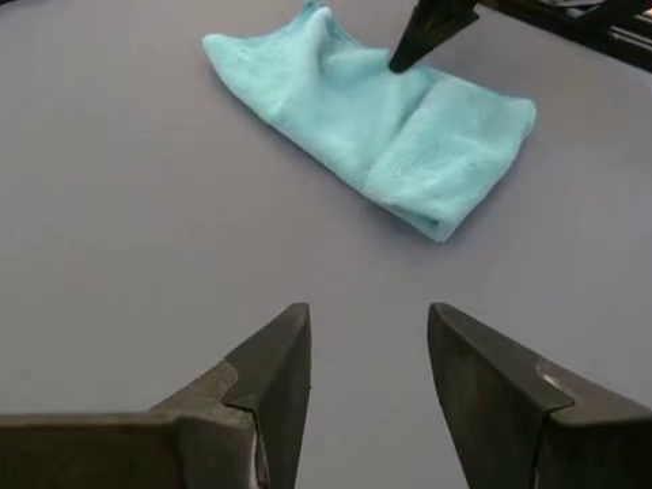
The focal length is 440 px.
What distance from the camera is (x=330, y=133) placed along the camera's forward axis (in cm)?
35.8

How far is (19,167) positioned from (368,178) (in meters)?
0.272

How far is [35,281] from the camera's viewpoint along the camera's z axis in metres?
0.280

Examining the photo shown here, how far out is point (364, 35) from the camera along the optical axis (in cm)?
47.8

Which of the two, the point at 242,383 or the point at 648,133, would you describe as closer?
the point at 242,383

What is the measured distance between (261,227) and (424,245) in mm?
117

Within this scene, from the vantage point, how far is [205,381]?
2.65 inches

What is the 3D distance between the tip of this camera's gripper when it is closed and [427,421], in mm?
154

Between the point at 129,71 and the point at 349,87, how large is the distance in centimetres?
22.0

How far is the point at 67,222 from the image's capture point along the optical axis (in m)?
0.312

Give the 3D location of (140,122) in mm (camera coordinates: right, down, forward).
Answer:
(-162, -106, 384)

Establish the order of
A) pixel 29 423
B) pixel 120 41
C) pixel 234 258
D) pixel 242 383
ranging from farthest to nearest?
1. pixel 120 41
2. pixel 234 258
3. pixel 242 383
4. pixel 29 423

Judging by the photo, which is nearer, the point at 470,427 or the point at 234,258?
the point at 470,427

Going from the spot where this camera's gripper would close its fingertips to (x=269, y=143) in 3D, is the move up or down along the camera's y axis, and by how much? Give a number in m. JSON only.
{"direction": "up", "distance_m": 0.106}

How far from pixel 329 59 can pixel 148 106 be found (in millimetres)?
170

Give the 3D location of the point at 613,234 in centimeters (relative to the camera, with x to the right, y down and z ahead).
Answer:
(21.6, -0.8, 32.7)

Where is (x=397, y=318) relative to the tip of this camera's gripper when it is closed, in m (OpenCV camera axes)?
(0.034, 0.026, 0.165)

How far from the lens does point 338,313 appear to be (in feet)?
0.903

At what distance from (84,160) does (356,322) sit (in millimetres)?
254

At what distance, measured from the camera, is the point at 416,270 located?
0.975ft

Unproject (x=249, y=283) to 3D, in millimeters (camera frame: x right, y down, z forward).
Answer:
(-50, 25, 286)

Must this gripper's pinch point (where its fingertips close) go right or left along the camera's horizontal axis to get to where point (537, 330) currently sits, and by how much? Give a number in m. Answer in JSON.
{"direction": "right", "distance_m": 0.121}

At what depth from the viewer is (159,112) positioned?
39.5cm

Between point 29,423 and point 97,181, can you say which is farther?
point 97,181

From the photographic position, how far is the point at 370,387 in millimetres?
246

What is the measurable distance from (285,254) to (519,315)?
0.158 metres

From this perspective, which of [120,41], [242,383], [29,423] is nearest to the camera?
[29,423]
